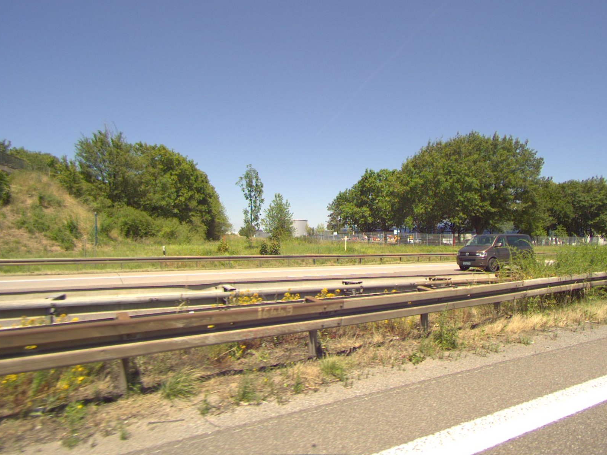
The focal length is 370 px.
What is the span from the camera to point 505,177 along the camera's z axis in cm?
5267

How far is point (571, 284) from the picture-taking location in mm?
7516

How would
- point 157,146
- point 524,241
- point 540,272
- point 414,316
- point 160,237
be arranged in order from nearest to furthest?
1. point 414,316
2. point 540,272
3. point 524,241
4. point 160,237
5. point 157,146

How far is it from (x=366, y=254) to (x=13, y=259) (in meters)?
20.8

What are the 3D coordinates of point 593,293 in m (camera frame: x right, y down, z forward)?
(6.25, 1.37, 7.86)

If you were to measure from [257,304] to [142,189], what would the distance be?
1495 inches

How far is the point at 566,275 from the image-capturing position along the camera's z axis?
7263 millimetres

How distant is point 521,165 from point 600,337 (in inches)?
2308

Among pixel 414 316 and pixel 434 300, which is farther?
pixel 414 316

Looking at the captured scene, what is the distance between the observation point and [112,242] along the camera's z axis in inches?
1058

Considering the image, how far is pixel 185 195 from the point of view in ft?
152

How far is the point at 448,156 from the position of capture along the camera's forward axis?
52468mm

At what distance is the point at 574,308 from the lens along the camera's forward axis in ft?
23.3

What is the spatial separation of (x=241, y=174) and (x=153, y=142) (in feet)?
70.8

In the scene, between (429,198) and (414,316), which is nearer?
(414,316)

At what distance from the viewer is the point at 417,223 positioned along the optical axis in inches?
2776

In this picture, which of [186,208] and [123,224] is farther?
[186,208]

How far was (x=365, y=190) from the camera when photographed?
2894 inches

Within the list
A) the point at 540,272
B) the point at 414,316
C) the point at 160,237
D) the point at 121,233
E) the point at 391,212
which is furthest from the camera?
the point at 391,212

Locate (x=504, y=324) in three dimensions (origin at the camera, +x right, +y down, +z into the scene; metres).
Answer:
(3.15, 1.47, 5.76)

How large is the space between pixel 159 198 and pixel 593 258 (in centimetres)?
4050

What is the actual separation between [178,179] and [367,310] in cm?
4717

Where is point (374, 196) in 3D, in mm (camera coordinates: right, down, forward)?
(13557, -5679, 70845)
